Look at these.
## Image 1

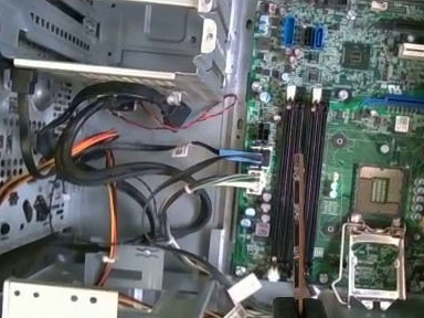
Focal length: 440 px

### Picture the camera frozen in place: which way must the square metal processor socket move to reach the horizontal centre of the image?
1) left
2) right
1

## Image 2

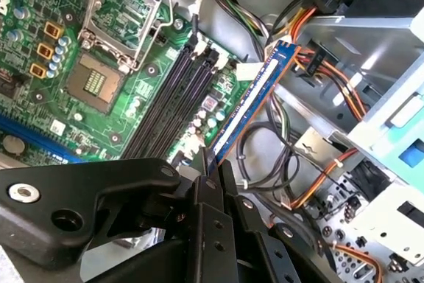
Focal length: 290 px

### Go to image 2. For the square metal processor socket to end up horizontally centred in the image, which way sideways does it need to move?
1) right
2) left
1

